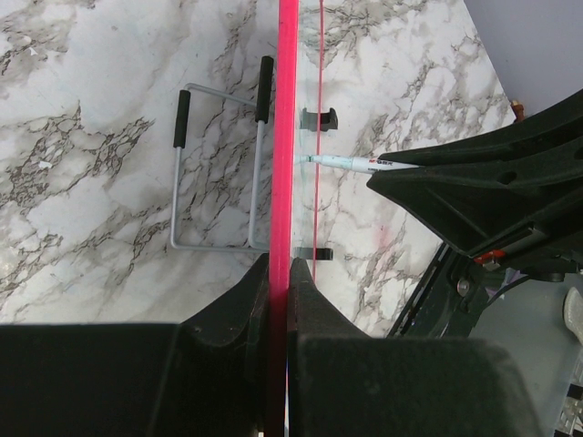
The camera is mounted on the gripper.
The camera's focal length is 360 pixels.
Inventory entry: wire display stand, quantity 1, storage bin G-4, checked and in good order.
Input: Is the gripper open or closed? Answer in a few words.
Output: Closed on an object
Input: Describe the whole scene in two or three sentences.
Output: A black gripper reaches in from the right, holding a slim, light-coloured pen-like object over a surface with a marble pattern. A clear panel seen nearly edge-on, with a bright pink-red edge, runs down the middle. A bent metal wire stand with black sleeves is beside it.
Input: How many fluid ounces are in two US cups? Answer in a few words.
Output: 16 fluid ounces
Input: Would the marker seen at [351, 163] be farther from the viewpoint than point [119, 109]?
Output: Nope.
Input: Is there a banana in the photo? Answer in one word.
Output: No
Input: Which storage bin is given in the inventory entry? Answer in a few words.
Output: Bin G-4
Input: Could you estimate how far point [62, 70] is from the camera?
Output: Judging by eye, point [62, 70] is 0.278m from the camera.
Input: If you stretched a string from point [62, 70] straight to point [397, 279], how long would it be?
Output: The straight-line distance between point [62, 70] and point [397, 279] is 0.431m.
